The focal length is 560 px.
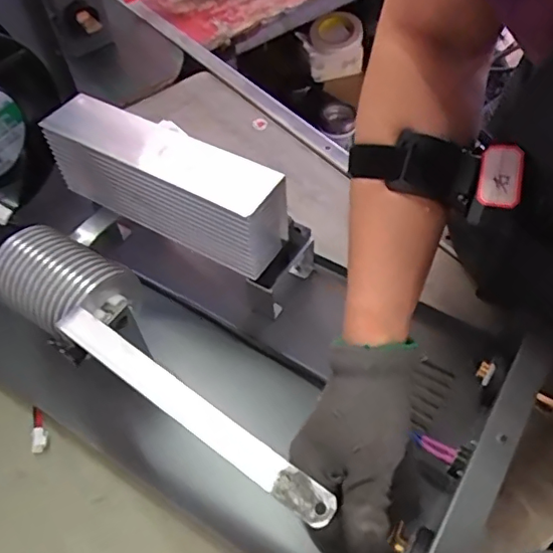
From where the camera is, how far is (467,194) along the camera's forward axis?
345 millimetres

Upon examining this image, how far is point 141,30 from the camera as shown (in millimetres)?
847

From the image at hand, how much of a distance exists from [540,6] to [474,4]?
0.406ft

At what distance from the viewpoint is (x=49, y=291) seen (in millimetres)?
366

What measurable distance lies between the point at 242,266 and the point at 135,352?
108 mm

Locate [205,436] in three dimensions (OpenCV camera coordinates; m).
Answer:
(-0.038, 0.087, 0.304)

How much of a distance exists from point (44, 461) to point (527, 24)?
40.7 cm

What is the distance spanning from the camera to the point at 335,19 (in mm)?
1361

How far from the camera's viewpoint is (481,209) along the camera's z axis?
1.103 ft

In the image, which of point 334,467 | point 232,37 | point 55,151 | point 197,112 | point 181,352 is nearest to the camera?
point 334,467

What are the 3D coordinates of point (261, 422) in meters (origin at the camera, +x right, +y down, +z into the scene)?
(-0.013, 0.135, 0.518)

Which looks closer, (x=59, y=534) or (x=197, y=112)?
(x=59, y=534)

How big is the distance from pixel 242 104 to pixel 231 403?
1.296 feet

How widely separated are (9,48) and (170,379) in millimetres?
291

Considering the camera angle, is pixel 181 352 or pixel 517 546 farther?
pixel 181 352

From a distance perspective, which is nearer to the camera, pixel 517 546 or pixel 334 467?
pixel 334 467

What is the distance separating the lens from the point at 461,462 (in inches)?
13.85

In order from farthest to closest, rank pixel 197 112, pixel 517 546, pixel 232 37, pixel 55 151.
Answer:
pixel 232 37 → pixel 197 112 → pixel 55 151 → pixel 517 546

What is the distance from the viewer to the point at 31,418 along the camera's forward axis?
433 millimetres

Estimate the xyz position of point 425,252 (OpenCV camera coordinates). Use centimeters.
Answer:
(9.2, -1.5, 34.7)

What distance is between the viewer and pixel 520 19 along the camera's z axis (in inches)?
9.02

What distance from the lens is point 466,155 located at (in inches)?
13.53

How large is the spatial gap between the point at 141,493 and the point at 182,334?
0.139 m
